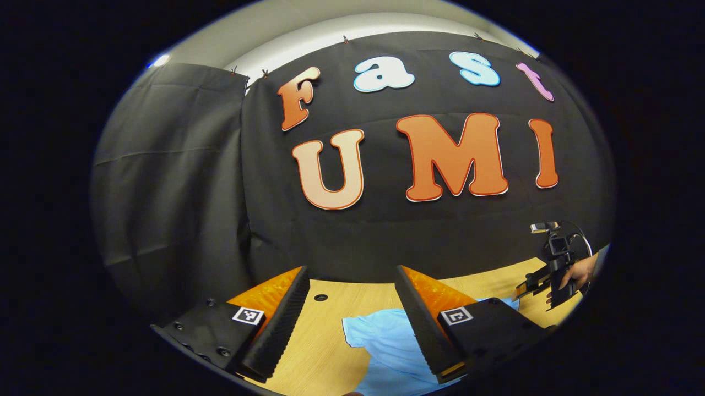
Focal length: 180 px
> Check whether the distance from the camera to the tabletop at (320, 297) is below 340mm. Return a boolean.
False
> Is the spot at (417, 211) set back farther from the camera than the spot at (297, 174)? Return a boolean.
False
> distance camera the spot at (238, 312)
Approximately 64mm
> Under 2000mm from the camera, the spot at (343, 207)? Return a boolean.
True
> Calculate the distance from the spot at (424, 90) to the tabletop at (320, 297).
Approximately 1047mm
